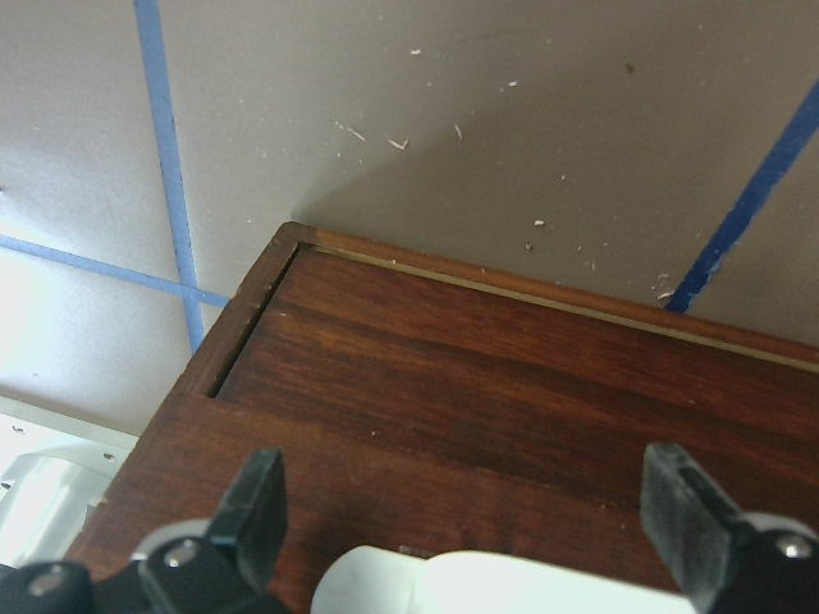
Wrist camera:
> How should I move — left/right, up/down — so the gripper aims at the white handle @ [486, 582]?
Move 0.3 inches right and 1.6 inches down.
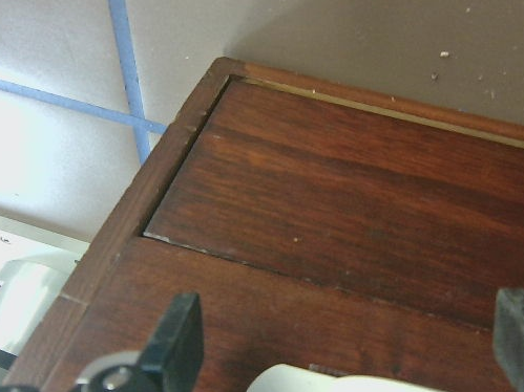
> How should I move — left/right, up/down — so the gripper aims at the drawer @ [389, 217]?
Move 0.7 inches right and 0.5 inches up.
